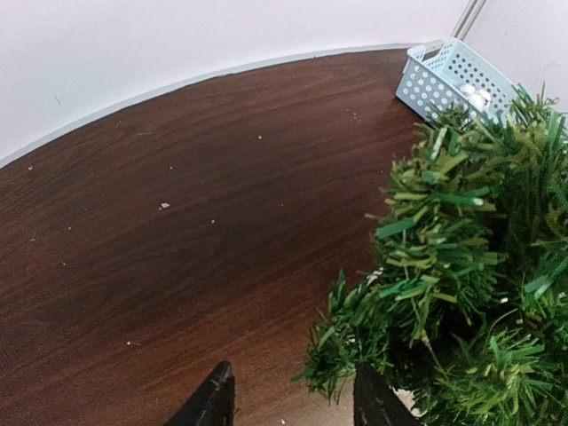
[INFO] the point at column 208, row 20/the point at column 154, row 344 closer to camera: point at column 154, row 344
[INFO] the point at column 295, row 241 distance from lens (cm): 29.6
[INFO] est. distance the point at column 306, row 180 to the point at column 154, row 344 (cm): 23.0
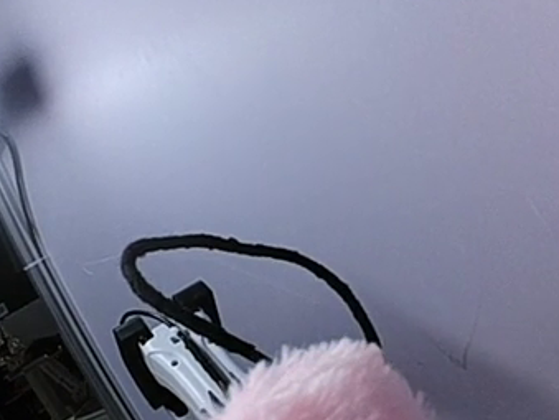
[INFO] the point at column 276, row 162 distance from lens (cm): 70.0
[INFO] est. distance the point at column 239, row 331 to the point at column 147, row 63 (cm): 38.1
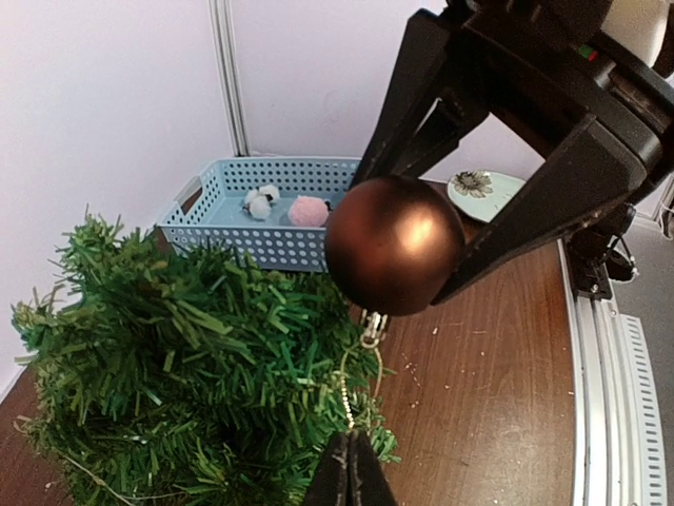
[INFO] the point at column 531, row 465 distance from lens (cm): 28.0
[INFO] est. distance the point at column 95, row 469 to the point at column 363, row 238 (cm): 14.0
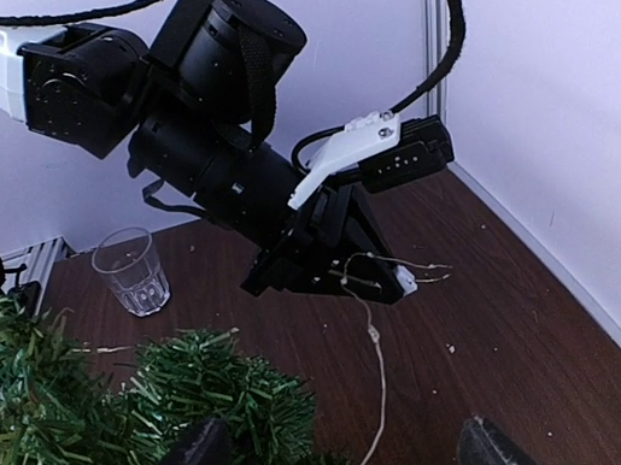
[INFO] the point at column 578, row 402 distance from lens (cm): 31.8
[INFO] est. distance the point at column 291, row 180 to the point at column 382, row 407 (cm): 24.5
